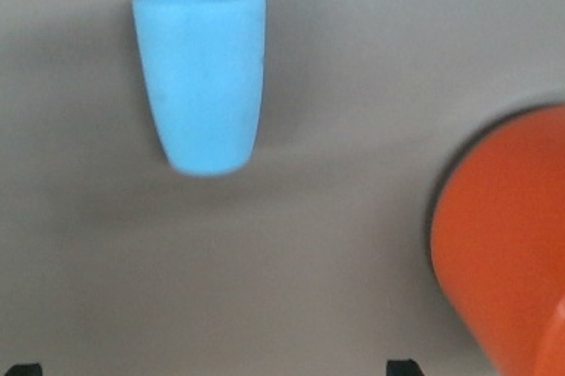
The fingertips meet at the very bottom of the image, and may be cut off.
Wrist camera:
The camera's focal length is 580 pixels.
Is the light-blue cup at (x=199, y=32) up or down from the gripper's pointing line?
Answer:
up
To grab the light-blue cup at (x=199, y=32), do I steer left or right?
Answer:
left
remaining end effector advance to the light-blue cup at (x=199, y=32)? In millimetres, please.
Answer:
165
